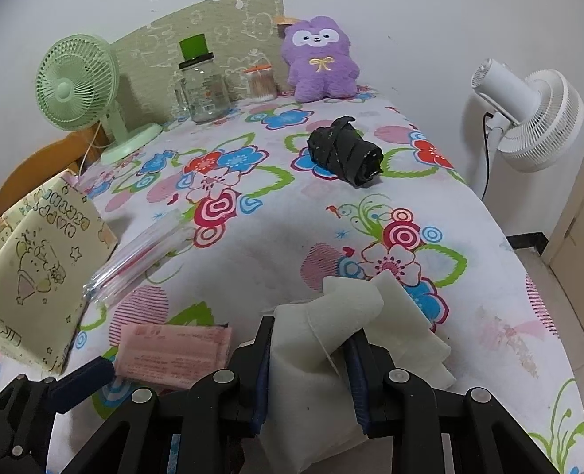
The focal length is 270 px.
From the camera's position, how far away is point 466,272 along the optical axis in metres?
0.147

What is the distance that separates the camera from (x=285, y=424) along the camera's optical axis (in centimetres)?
8.8

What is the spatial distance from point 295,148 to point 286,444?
296 mm

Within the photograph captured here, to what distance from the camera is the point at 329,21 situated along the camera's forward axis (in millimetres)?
448

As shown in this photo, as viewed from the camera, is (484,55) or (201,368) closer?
(201,368)

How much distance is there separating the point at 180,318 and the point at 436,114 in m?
0.743

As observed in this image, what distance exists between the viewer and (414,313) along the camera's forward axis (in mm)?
118

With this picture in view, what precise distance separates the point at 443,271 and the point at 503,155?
21.87 inches

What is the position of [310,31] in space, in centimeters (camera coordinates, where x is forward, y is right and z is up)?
(43.8, 2.8, 41.9)

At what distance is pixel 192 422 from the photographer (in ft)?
0.182

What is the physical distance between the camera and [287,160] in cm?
29.4

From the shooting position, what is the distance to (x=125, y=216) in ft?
0.945

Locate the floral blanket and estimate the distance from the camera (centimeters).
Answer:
(490, 307), 12.6 centimeters

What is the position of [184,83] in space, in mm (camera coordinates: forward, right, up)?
(448, -216, 304)

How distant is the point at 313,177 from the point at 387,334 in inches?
6.96

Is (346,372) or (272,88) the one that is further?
(272,88)

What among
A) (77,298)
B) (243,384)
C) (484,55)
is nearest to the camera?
(243,384)

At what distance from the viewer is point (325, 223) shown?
8.10 inches

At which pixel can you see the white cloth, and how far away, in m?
(313, 347), 0.094 m
